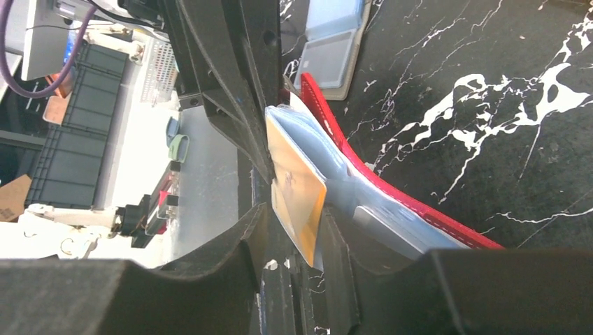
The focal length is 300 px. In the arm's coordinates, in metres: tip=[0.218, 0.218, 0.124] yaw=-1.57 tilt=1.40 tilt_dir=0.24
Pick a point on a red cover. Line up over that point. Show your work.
Red cover: pixel (312, 95)
Where the gripper would land: (299, 210)
Offset right in the image ≈ 0.017 m
Offset up in the image ≈ 0.057 m
Image right, in the arm's axes = (cos(yaw), sin(yaw)) = (cos(-1.57), sin(-1.57)) = (0.001, -1.000)
Image up, in the arm's axes = (-sin(yaw), cos(yaw)) = (1.000, 0.001)
Move = offset right × image right + offset up × image up = 0.017 × (0.001, -1.000) + 0.057 × (1.000, 0.001) = (0.057, -0.017) m
Target = tip + move = (0.218, 0.218) + (0.057, -0.017) = (0.275, 0.201) m
Length of the move = √(0.057² + (-0.017)²) = 0.059 m
Already lined up (within 0.02 m)? 0.059 ≥ 0.02, so no
